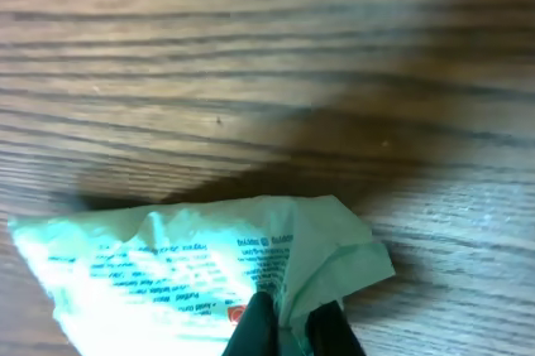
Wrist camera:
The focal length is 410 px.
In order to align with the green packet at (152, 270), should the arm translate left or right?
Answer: Left.
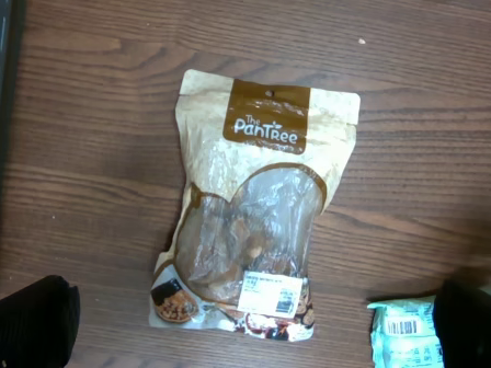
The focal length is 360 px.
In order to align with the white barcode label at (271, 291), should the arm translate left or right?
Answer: Right.
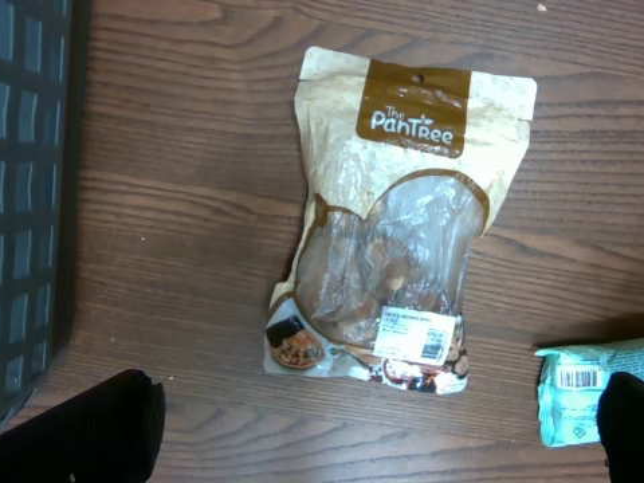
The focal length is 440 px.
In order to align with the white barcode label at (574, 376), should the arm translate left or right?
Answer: Right.
